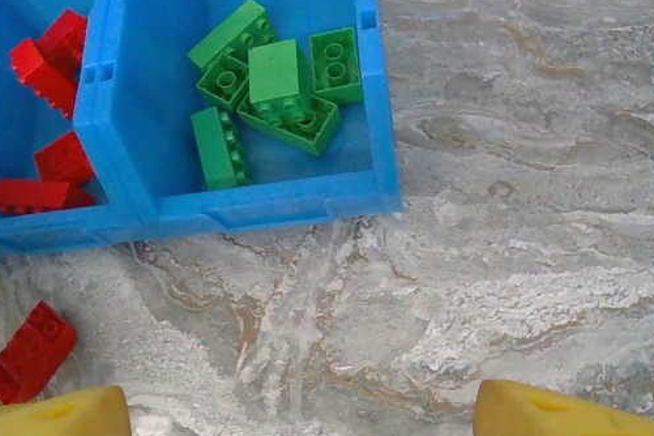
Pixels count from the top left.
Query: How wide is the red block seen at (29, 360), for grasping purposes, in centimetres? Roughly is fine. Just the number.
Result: 4
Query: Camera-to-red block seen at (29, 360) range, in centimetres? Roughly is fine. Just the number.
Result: 33
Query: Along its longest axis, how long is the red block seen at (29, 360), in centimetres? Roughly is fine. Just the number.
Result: 6
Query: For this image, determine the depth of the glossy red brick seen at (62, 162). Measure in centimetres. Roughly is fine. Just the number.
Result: 37
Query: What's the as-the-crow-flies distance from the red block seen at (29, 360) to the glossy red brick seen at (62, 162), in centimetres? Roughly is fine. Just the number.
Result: 14
